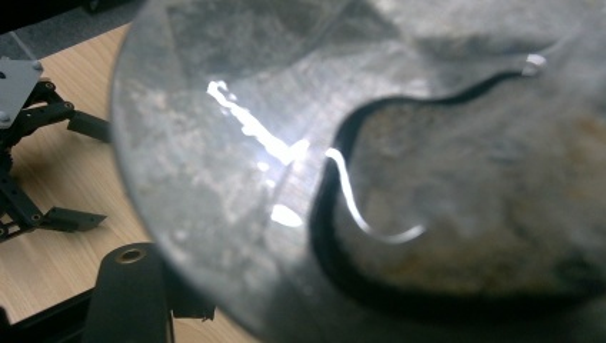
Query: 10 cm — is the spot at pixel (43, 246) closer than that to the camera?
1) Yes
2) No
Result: 2) No
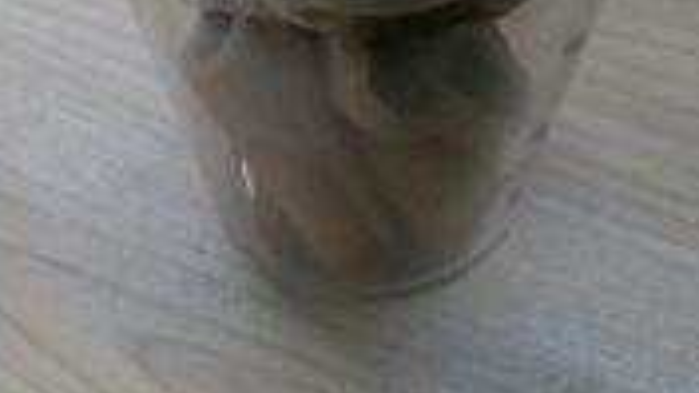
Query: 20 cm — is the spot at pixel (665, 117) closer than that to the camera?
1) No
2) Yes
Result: 2) Yes
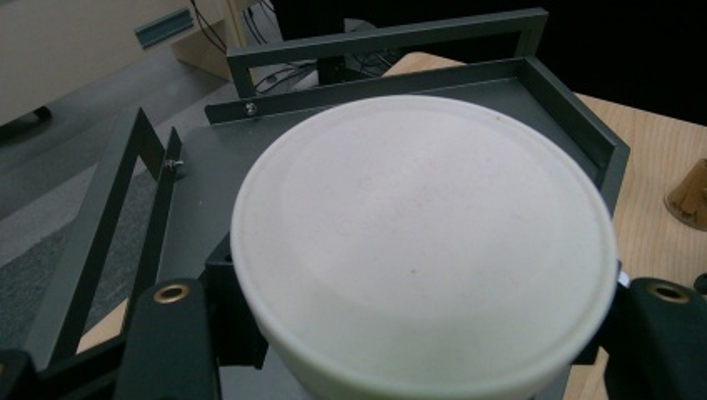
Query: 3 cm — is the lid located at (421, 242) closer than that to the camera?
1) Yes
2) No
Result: 2) No
